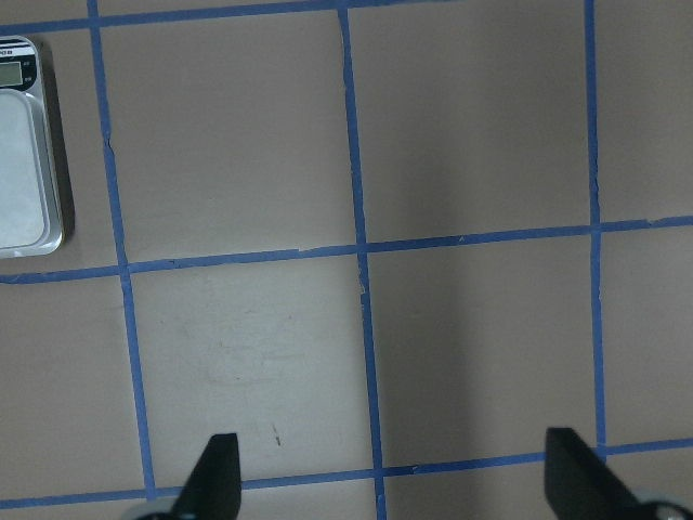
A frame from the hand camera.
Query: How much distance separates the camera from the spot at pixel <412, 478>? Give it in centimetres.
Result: It's roughly 52.3 cm from the lens.
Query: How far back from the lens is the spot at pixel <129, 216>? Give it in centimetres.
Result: 48.9 cm from the camera.
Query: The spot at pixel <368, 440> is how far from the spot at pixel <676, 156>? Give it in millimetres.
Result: Looks like 426 mm.
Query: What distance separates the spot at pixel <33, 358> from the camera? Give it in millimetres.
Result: Roughly 496 mm.
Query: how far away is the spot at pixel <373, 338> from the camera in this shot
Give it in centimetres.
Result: It's 50.9 cm away.
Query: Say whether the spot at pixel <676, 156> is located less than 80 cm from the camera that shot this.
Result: Yes.
